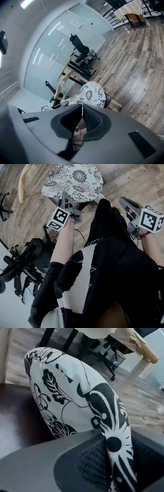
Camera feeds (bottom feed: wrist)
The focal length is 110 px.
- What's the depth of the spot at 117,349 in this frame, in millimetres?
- 1343 mm or so.
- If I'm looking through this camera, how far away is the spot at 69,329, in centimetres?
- That's 147 cm.
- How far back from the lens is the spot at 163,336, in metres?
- Depth: 1.50 m.
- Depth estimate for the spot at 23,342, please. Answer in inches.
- It's 42 in away.
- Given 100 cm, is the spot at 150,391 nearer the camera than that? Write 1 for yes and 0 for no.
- 0
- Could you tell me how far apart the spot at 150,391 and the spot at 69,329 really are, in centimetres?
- 206 cm
